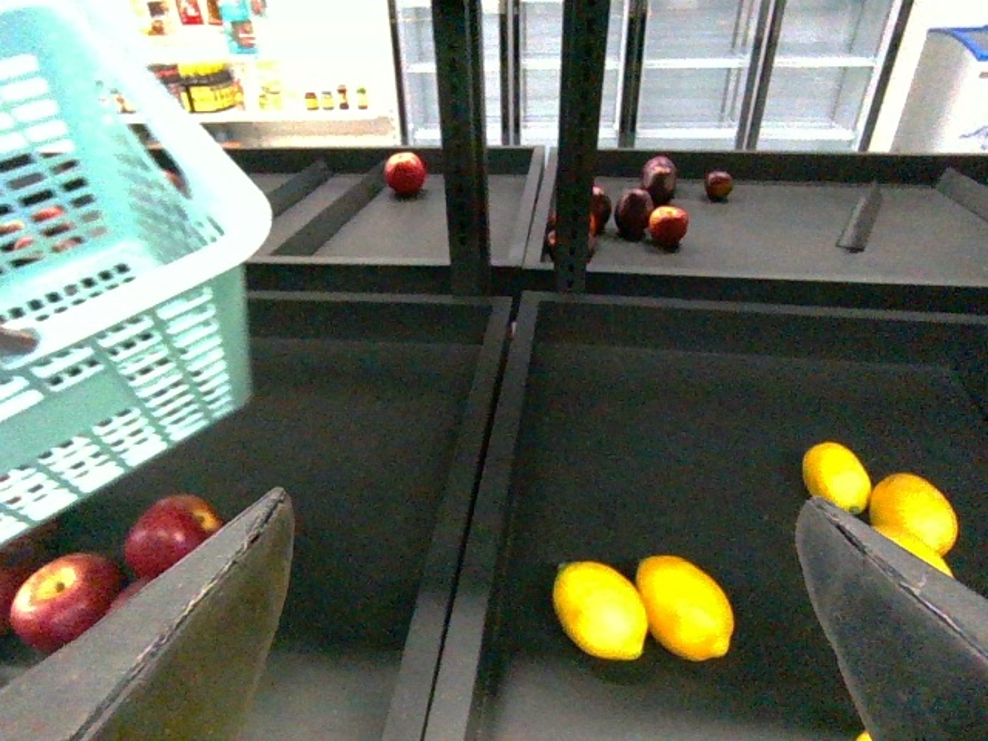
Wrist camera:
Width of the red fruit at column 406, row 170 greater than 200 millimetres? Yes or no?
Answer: No.
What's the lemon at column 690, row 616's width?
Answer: 64 millimetres wide.
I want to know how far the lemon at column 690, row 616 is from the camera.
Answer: That's 483 millimetres.
